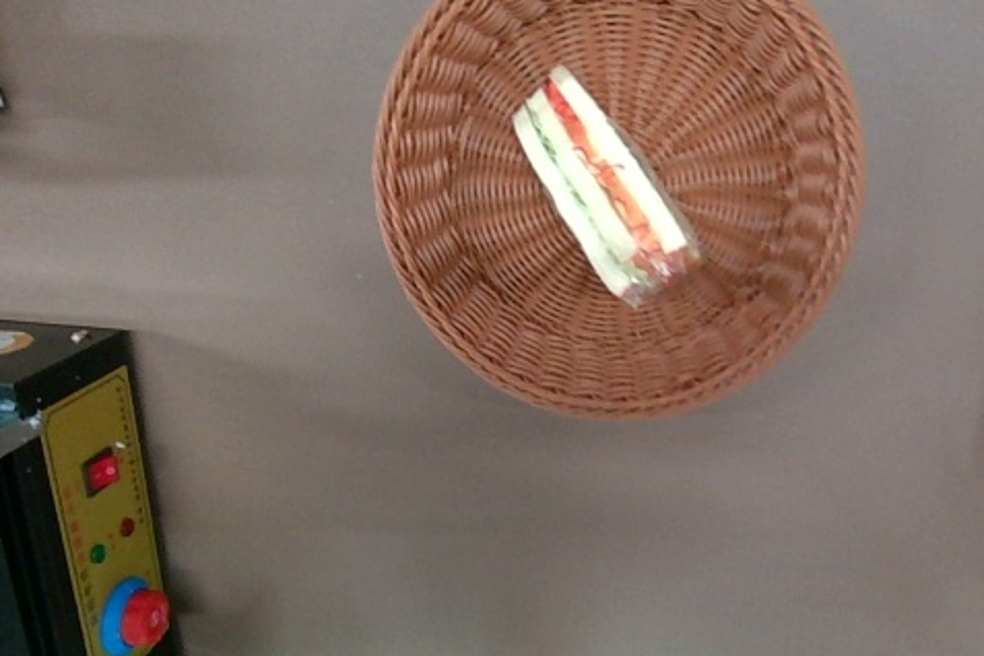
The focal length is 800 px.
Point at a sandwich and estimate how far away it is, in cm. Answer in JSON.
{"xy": [603, 186], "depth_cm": 43.7}
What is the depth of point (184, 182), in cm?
53.6
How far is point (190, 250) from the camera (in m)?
0.553
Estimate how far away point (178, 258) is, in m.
0.556
